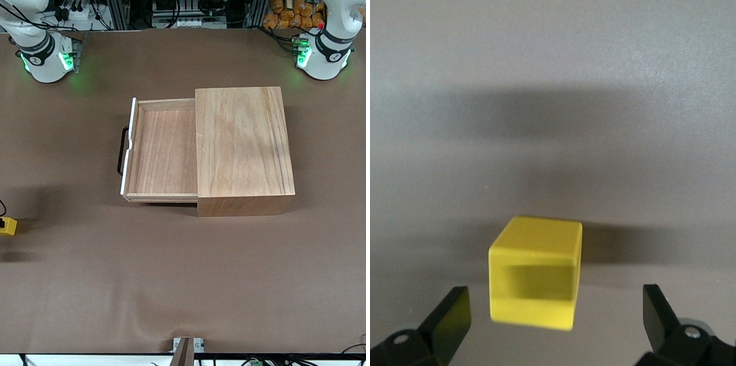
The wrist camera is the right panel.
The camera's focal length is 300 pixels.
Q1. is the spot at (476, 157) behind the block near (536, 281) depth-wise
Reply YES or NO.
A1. YES

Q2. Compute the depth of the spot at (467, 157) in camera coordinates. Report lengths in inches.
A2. 8.2 in

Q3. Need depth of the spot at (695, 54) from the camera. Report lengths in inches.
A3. 6.6 in

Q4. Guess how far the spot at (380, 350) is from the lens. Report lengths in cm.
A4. 10.4 cm

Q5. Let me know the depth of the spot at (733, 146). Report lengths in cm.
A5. 17.6 cm

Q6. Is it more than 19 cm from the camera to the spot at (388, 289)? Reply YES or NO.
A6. YES

